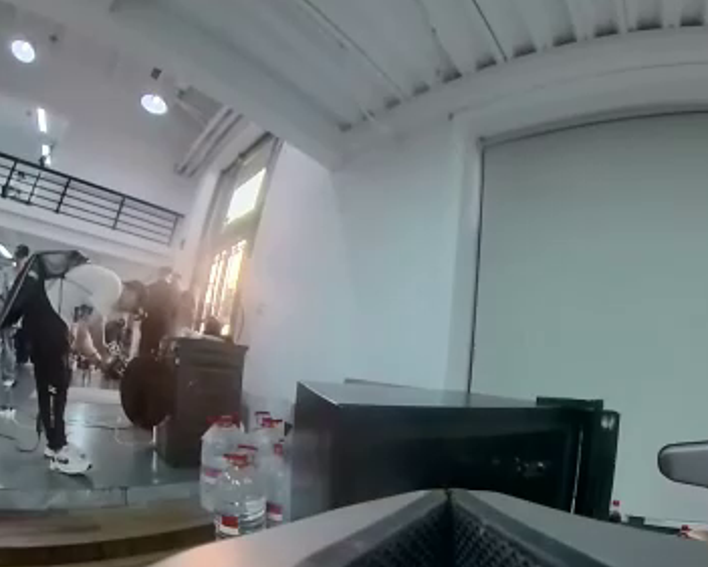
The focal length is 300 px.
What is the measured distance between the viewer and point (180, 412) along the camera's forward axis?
208.7 centimetres

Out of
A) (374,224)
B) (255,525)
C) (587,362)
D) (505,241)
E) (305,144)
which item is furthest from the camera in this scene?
(305,144)

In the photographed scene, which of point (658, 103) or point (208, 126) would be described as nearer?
point (658, 103)

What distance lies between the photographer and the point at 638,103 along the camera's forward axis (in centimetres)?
127.7

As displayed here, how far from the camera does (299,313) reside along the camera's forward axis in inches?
103.34

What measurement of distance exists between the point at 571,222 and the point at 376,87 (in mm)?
1779

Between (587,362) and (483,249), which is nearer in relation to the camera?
(587,362)

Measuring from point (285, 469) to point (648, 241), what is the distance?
233.3cm

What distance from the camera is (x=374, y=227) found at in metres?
2.241

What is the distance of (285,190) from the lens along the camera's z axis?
3.548 meters

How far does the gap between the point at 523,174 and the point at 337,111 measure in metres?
1.663

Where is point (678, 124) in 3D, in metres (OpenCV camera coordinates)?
(1.765, -1.094, 1.100)

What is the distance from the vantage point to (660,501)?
68.6 cm

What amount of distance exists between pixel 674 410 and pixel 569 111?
191.1 cm

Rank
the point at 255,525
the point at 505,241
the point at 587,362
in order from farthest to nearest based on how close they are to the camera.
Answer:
the point at 505,241, the point at 255,525, the point at 587,362

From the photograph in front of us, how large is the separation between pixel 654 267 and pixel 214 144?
309.45 inches

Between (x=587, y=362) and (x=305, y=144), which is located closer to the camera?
(x=587, y=362)

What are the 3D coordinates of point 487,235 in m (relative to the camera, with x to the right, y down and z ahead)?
(0.817, -0.332, 1.820)

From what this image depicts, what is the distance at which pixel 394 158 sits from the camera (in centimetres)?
234.2

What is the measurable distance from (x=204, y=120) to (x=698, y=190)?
24.856 feet

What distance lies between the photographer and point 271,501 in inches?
57.11

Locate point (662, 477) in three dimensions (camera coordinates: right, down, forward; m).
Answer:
(1.350, 0.846, 0.725)

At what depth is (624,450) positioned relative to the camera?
2.961 ft
